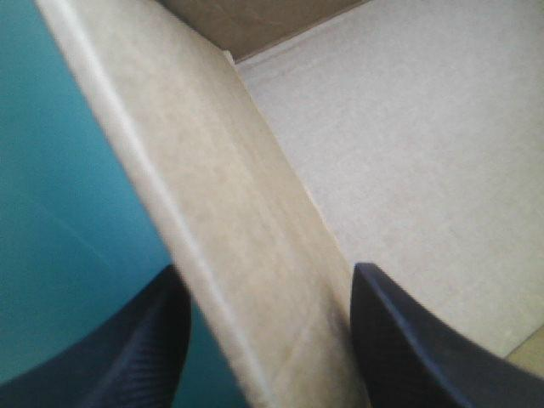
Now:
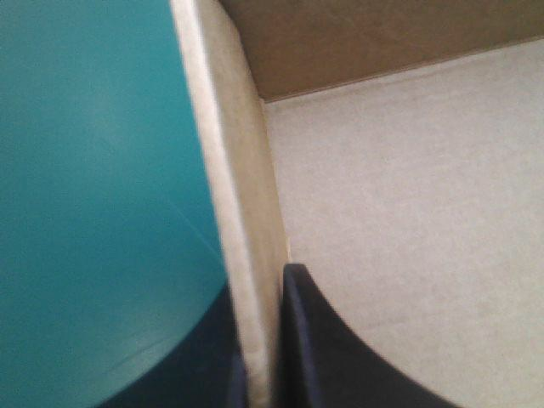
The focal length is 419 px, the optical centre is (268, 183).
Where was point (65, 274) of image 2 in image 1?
out of view
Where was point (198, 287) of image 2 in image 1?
[59, 272]
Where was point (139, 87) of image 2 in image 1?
out of view
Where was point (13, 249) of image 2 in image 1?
out of view
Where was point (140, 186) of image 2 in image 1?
out of view
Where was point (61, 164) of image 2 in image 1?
out of view
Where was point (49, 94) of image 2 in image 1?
out of view
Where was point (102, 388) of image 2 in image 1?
out of view
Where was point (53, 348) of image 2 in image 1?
out of view
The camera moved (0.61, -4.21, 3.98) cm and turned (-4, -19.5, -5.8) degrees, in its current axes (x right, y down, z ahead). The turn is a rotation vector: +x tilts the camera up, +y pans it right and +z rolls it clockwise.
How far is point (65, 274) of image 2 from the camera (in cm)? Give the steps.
Same point in image 1: out of view, so can't triangulate
Depth ~ 31.2 cm
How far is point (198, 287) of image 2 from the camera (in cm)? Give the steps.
Same point in image 1: (59, 272)
Lens distortion: small
Corrected for the turn = (59, 272) rotated by (4, 19.5, 5.8) degrees = (212, 222)
Disparity in y = 222 - 287 = -65 px
Pixels from centre = 222 - 183 = 39 px
Depth = (focal length * move down - pixels from centre * move ahead) / disparity = (419 * (-4.21) - 39 * 3.98) / (-65) = (-1763.99 - 155.22) / (-65) = -1919.21 / (-65) = 29.5 cm
